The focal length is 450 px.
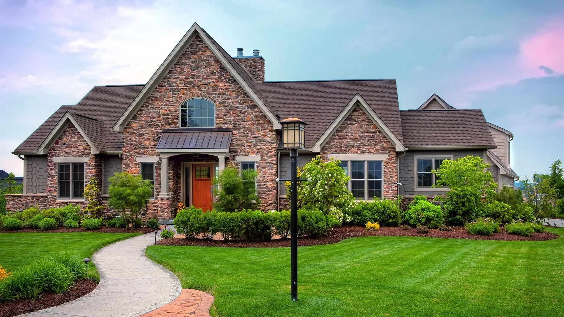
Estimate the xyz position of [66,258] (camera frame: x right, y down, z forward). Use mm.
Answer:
(-4374, 2033, 9219)

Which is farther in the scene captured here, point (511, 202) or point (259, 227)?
point (511, 202)

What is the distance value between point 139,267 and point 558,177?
30216 millimetres

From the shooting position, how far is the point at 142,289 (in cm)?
866

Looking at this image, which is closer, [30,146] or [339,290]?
[339,290]

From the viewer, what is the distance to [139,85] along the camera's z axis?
88.4 ft

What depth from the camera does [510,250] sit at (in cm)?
1352

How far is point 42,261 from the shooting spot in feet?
27.8

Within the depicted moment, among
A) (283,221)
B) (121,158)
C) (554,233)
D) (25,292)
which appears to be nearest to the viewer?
(25,292)

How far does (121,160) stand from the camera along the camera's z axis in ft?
72.2

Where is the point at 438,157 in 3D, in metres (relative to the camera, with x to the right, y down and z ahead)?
(7.38, -0.05, 21.34)

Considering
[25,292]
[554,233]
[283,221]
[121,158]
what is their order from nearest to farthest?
[25,292] < [283,221] < [554,233] < [121,158]

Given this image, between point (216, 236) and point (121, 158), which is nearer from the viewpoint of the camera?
point (216, 236)

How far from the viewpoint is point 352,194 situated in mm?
18891

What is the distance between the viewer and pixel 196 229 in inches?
594

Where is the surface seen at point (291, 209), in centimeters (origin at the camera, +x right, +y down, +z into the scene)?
(16, 86, 764)

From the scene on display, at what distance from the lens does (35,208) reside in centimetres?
2111

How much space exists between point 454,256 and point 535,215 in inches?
398

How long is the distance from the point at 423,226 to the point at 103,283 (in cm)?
1211

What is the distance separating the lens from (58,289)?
802cm

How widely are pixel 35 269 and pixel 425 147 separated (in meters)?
17.3

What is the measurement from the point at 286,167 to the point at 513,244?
32.7 feet

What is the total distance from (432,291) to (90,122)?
19228mm
